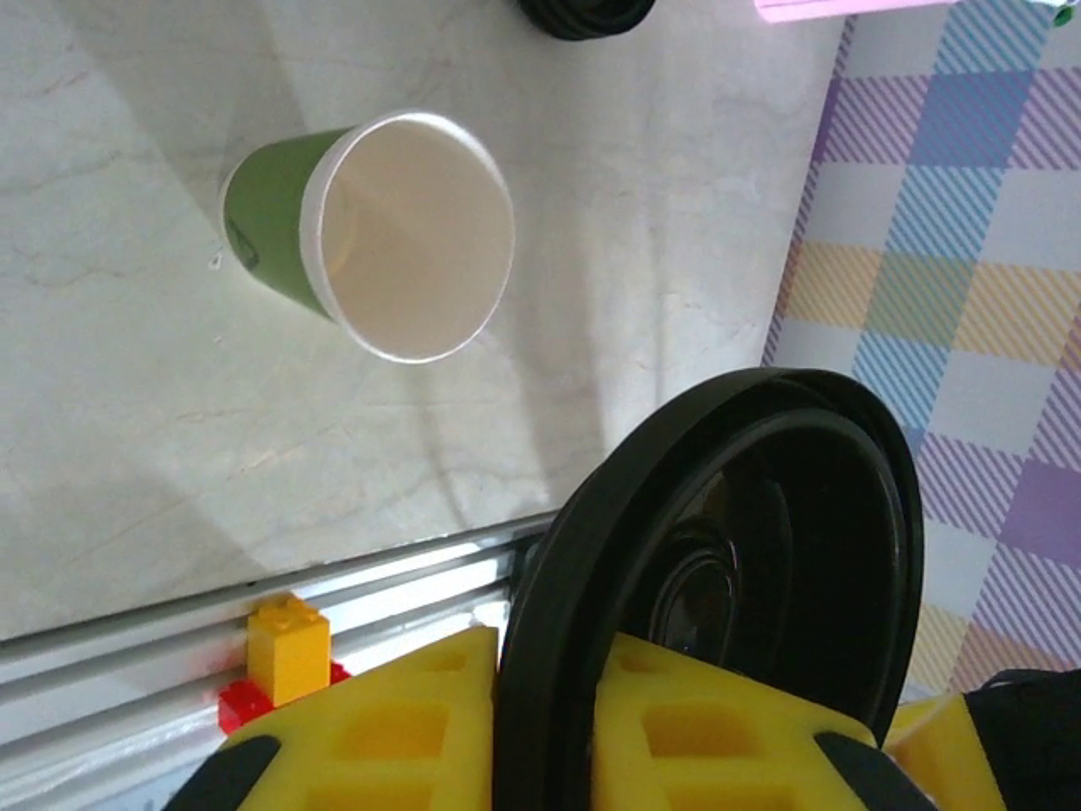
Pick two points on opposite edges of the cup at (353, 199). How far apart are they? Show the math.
Actual size ≈ 11.1 cm
Opposite edges: (268, 145), (502, 293)
Size in the image = √((502 - 268)² + (293 - 145)²) = 277 px
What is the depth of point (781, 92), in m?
0.60
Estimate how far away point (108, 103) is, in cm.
24.7
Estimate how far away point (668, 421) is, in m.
0.08
